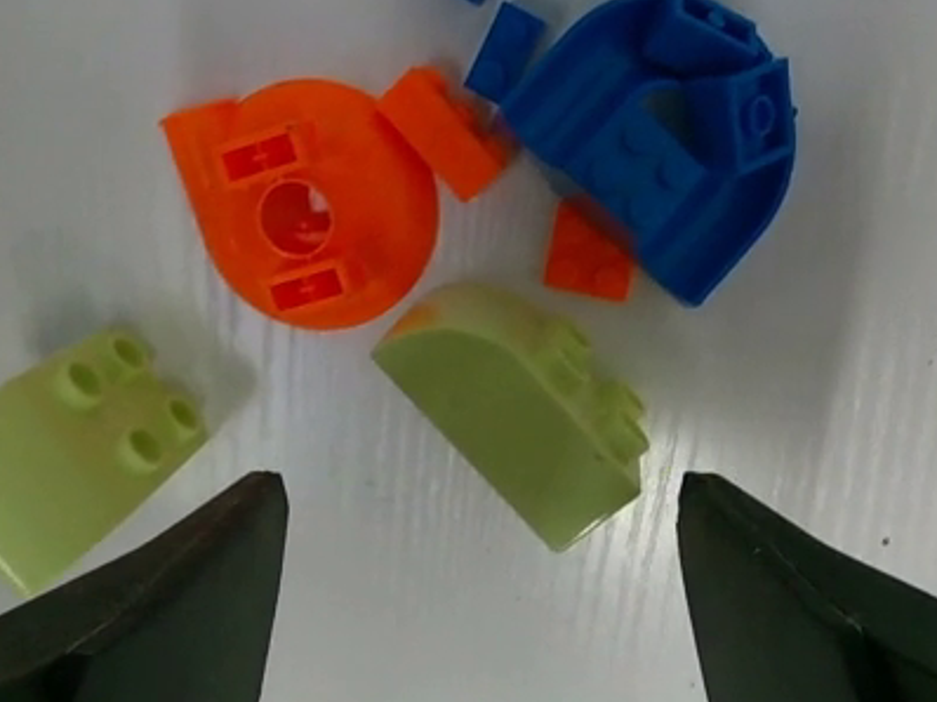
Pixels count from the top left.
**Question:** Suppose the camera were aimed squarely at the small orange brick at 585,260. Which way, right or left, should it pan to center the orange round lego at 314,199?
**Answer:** left

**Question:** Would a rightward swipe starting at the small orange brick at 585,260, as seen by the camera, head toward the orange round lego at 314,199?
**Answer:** no

